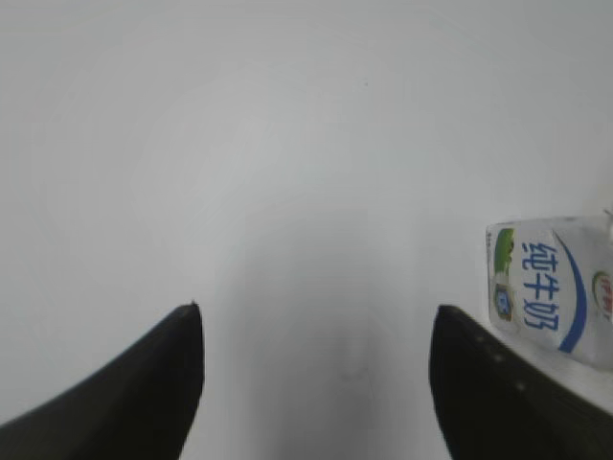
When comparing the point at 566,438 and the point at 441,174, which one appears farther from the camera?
the point at 441,174

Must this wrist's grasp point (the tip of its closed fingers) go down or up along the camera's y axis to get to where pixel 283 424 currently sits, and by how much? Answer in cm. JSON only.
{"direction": "down", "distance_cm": 9.1}

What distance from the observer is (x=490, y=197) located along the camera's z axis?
309 millimetres

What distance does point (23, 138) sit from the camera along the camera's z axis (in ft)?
0.95

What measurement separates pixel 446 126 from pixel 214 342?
20.4cm

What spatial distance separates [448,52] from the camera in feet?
1.05

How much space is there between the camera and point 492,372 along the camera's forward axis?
0.09 meters

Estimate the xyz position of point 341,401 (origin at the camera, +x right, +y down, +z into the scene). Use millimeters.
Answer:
(19, 111, 285)

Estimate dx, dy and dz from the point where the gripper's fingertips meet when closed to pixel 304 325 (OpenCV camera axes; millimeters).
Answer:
(-5, 35, 170)

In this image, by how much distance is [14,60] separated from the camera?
296 mm

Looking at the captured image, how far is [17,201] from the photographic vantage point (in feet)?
0.94

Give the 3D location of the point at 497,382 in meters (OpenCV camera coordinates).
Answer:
(0.033, 0.029, 0.084)

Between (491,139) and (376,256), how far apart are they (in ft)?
0.36

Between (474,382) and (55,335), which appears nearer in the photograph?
(474,382)

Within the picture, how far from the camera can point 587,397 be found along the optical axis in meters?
0.29

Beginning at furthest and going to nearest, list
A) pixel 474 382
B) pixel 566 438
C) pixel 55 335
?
pixel 55 335 → pixel 474 382 → pixel 566 438

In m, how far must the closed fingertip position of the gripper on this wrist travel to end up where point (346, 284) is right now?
0.18

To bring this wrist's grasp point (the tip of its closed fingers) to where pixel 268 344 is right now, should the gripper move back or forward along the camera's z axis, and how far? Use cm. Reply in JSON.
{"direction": "forward", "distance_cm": 16.7}

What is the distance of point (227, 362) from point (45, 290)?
0.380 ft

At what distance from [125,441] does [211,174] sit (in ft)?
0.77

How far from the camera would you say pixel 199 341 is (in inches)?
4.50

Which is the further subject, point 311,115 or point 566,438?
point 311,115

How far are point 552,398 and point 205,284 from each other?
9.29 inches

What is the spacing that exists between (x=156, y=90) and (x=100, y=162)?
5.7 cm

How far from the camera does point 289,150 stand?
30.4 cm

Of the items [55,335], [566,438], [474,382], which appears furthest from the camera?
[55,335]

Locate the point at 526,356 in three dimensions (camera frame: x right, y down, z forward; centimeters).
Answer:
(13.3, 8.6, 29.1)
